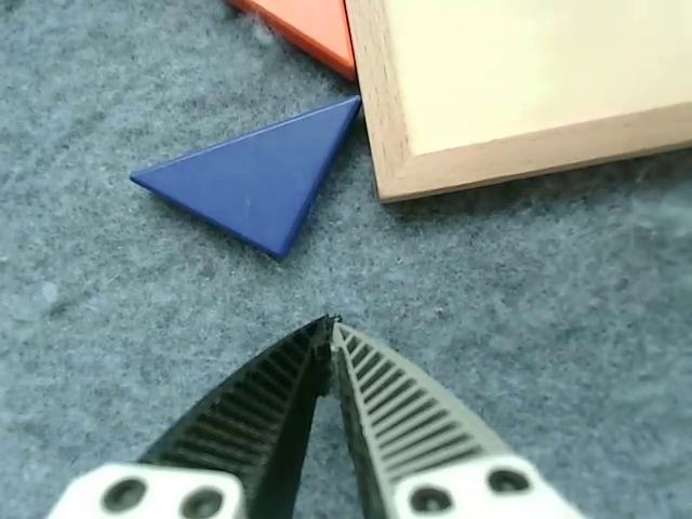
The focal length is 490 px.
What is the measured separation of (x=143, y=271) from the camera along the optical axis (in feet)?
0.459

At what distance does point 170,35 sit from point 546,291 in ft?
0.421

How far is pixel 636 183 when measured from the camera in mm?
128

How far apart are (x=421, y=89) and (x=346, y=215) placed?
40 millimetres

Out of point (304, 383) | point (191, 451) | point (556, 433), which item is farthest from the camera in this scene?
point (556, 433)

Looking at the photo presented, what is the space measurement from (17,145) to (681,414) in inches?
7.82

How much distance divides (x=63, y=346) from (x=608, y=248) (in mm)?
153

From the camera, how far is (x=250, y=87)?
140mm

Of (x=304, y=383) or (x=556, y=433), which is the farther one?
(x=556, y=433)

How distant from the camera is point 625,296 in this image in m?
0.127

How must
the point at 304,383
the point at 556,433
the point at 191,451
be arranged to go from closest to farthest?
1. the point at 191,451
2. the point at 304,383
3. the point at 556,433

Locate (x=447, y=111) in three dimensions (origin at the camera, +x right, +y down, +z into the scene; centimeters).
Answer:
(2.7, -4.0, 13.1)

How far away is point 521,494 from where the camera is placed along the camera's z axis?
0.232 feet

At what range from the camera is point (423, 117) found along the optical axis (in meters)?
0.132

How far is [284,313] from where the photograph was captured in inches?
5.34

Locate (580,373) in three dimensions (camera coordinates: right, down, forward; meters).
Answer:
(0.061, 0.029, 0.127)

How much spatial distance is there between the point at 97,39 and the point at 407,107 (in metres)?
0.094

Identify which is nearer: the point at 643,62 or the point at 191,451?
the point at 191,451

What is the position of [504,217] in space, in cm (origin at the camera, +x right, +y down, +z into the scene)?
(4.3, -1.1, 13.1)

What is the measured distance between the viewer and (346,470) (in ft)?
0.433

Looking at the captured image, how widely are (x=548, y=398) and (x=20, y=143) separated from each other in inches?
6.56

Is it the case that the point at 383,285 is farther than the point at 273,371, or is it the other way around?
the point at 383,285

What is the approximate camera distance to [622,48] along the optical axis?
128 millimetres
